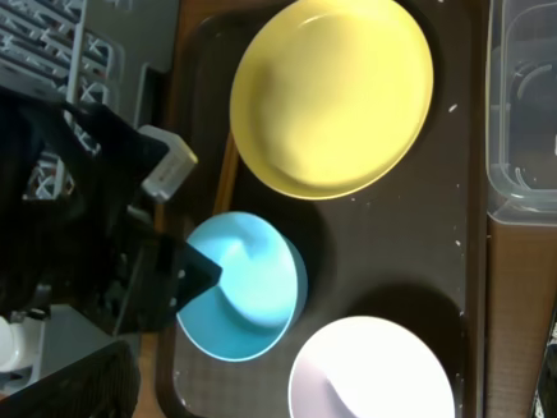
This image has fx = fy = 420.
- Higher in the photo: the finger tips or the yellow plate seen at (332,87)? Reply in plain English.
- The yellow plate seen at (332,87) is higher in the photo.
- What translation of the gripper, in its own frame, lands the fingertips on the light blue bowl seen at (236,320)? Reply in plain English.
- The hand-frame displacement from the fingertips to the light blue bowl seen at (236,320) is 9.0 cm to the left, 16.2 cm down and 23.7 cm forward.
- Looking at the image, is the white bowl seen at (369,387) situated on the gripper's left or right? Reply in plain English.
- Compared with the jaws, the white bowl seen at (369,387) is off to the right.
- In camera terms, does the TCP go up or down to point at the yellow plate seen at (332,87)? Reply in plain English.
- For pointing at the yellow plate, the required shift in the wrist image is up.
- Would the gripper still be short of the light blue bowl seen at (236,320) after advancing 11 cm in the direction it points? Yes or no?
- yes
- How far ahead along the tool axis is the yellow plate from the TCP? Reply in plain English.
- Counting only the direction the gripper points, the yellow plate is ahead of the jaw tips by 31.3 cm.
